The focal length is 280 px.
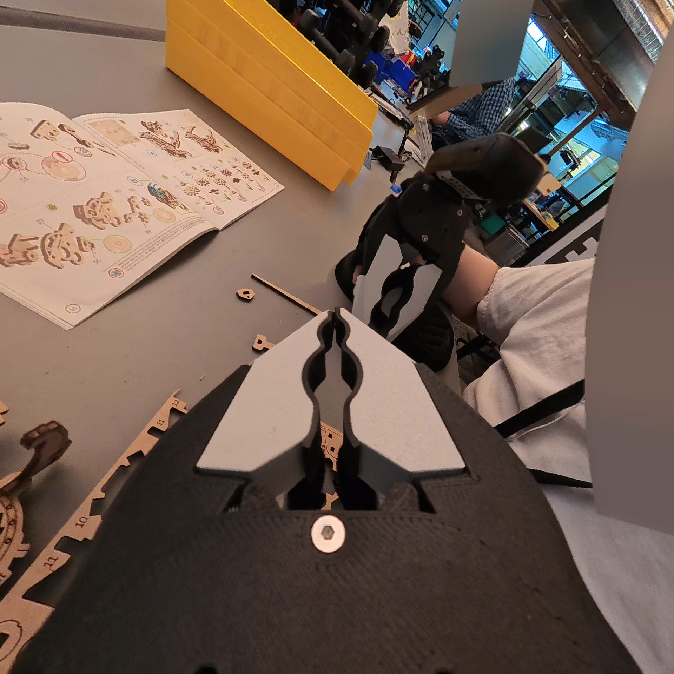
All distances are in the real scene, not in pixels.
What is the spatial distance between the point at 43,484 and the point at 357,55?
1227 mm

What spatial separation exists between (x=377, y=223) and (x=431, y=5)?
674.3 cm

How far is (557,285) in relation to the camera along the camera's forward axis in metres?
0.340

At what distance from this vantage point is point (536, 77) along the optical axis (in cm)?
460.9

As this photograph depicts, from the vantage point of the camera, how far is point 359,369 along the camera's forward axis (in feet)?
0.308

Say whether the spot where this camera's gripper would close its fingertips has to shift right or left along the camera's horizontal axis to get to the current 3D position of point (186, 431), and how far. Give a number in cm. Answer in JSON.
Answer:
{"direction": "left", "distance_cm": 3.8}

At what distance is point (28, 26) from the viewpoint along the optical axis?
269 mm

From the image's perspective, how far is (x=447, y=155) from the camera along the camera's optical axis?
0.740ft

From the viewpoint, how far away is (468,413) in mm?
78

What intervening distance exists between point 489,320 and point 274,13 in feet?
1.940

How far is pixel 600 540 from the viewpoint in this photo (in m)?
0.201

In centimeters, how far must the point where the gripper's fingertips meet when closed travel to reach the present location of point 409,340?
19.1

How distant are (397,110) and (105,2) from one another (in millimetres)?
1437

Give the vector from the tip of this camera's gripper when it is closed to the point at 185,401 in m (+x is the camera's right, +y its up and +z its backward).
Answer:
(-0.092, -0.054, -0.020)

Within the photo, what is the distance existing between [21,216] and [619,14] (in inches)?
281.69

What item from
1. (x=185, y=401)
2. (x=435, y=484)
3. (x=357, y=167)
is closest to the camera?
(x=435, y=484)

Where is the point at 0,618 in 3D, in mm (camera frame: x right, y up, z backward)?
(-112, -94, -94)

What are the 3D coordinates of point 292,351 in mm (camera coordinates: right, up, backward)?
(-16, -5, -103)

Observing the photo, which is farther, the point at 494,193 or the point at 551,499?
the point at 551,499

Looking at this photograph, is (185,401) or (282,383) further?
(185,401)

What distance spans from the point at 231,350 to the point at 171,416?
6.0 centimetres

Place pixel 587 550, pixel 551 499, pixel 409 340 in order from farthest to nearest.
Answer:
pixel 409 340 > pixel 551 499 > pixel 587 550

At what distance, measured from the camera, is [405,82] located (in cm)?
201.5

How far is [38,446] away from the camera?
85mm

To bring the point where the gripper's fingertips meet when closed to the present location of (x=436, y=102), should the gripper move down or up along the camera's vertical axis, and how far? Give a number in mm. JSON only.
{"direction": "up", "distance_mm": 817}

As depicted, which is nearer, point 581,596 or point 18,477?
point 581,596

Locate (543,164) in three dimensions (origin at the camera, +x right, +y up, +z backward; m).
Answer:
(0.128, 0.107, -0.176)
